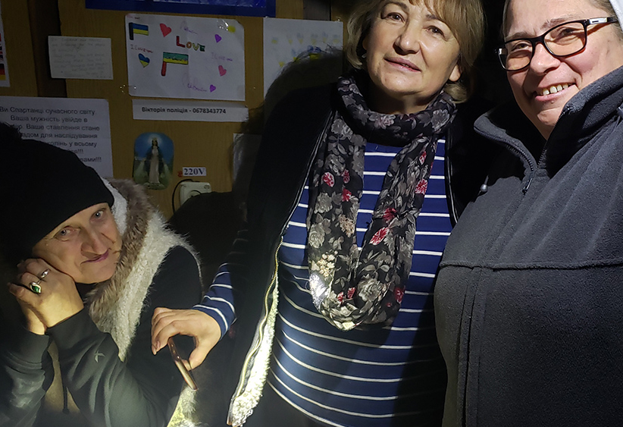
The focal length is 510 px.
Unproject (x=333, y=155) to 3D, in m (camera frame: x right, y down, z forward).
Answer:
(0.05, -0.14, 1.27)

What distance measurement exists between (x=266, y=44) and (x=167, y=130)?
335 mm

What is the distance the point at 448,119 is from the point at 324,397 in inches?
31.2

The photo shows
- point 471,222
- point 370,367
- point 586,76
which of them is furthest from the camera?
point 370,367

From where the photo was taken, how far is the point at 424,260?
1.24 metres

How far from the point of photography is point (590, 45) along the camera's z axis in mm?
868

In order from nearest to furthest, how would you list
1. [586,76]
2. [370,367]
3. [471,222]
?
1. [586,76]
2. [471,222]
3. [370,367]

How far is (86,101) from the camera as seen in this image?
51.2 inches

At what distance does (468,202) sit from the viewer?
122 cm

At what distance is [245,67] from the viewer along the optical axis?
1315mm

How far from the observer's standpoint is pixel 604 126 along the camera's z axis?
866 mm

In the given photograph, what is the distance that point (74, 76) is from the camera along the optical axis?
1283mm

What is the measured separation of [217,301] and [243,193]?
306mm

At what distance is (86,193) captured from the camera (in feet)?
4.42

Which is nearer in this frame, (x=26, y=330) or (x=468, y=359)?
(x=468, y=359)

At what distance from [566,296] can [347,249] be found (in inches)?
21.4

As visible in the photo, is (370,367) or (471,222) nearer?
(471,222)

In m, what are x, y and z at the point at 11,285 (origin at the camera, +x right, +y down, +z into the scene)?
(-0.78, 0.19, 1.36)

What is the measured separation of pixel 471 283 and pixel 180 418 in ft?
3.09

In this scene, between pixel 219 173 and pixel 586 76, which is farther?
pixel 219 173

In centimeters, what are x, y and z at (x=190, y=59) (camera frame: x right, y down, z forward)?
(-30, -38, 129)

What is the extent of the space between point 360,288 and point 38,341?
88 cm

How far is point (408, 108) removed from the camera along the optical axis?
125cm
